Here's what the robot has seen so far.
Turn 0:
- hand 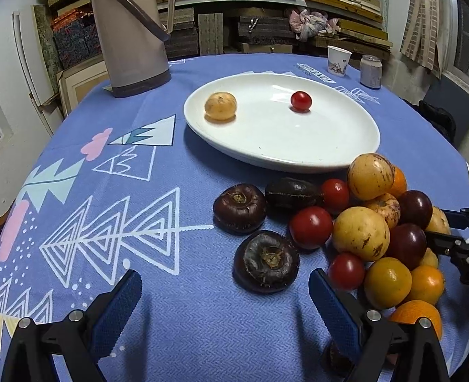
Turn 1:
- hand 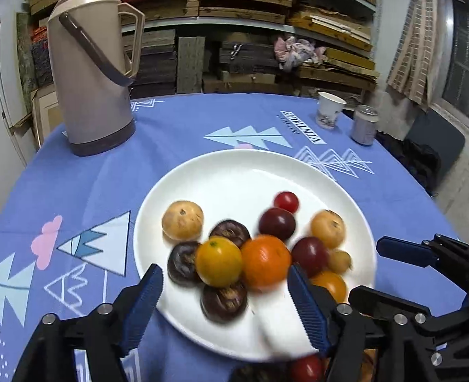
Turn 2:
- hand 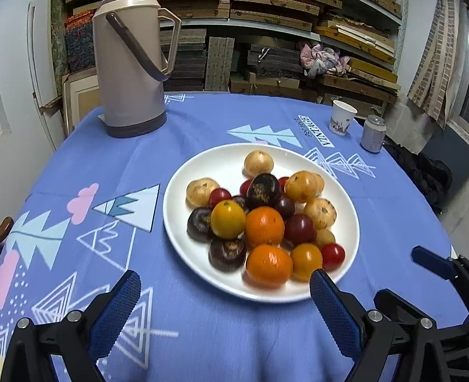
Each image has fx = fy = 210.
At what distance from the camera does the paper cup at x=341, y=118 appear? 498 mm.
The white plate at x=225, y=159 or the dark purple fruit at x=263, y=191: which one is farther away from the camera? The white plate.
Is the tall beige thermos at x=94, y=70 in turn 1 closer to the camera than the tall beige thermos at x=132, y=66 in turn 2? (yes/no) Yes.
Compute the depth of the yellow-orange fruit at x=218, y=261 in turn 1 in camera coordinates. 144 mm.
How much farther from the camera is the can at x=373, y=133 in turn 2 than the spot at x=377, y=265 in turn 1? 241 mm.
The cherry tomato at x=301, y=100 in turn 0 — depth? 276 mm.
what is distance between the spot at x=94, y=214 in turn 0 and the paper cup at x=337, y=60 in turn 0 652 mm.
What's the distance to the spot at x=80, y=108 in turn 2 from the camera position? 1098 mm.
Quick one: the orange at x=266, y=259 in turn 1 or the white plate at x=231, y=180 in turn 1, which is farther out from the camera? The white plate.
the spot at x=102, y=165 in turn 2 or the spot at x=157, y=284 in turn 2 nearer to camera The spot at x=157, y=284 in turn 2.
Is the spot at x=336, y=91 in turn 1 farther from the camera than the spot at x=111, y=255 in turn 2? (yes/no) Yes.
